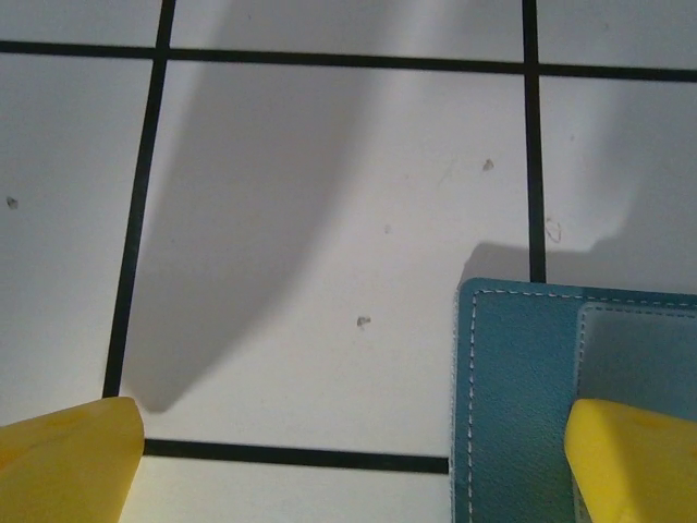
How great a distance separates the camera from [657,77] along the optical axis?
0.113 m

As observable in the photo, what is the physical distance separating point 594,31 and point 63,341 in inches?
6.24

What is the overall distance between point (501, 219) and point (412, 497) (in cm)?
6.8

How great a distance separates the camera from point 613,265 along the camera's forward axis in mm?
104

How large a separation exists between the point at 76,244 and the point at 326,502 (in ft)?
0.283

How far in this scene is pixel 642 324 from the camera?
0.098 m

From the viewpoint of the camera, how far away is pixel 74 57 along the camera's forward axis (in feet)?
0.381

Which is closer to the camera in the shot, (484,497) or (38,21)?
(484,497)

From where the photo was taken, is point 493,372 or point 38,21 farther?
point 38,21

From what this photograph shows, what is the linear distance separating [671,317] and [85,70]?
16.0cm

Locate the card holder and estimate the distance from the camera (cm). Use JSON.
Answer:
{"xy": [512, 381], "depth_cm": 9.7}

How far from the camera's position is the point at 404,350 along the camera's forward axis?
0.331 ft

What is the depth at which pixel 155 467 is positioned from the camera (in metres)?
0.097

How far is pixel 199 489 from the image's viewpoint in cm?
9.6

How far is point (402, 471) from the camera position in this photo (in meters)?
0.096

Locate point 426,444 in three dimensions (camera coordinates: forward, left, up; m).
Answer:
(0.097, -0.018, -0.041)

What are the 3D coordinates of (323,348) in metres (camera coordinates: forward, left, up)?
(0.101, 0.005, -0.020)
